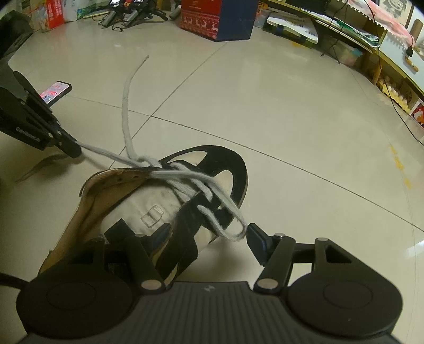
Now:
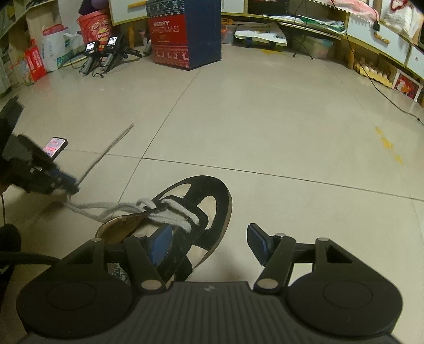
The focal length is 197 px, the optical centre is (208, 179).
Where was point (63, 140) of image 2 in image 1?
[67, 85]
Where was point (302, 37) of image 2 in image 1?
[334, 40]
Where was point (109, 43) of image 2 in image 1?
[136, 0]
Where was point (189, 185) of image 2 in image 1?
[204, 153]
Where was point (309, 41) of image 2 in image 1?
[340, 45]
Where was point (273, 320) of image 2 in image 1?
on the gripper
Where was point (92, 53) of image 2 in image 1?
[116, 7]
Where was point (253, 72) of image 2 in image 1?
[280, 58]
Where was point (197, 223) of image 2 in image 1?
[209, 199]
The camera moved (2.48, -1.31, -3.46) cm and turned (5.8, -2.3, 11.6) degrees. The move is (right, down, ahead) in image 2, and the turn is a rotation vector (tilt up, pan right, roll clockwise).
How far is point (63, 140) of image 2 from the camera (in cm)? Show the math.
Match in image 1: (67, 85)
Lens distortion: too large to triangulate
Depth by eye ≈ 37.7 cm
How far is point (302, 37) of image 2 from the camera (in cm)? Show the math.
Match in image 1: (334, 40)
Lens distortion: too large to triangulate
Depth by eye ≈ 75.4 cm
